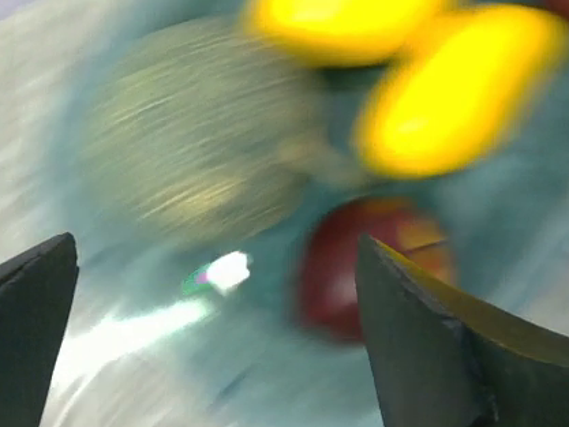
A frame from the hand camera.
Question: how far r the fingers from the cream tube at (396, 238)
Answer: not in view

Question: Right or left: which way to slide the gripper toward the dull-green melon at (194, 130)?
Answer: left

